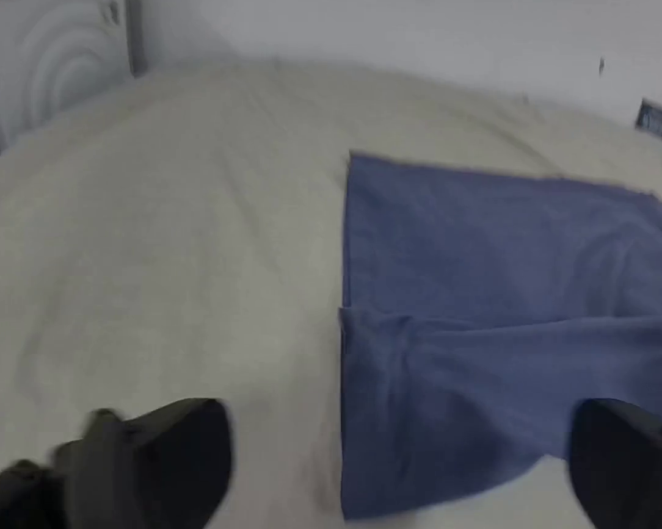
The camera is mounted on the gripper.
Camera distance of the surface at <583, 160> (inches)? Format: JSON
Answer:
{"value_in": 19.1}
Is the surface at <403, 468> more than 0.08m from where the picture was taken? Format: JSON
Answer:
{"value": true}
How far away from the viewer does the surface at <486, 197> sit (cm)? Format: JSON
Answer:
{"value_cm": 36.7}
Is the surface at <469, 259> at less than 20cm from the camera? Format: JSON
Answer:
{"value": false}
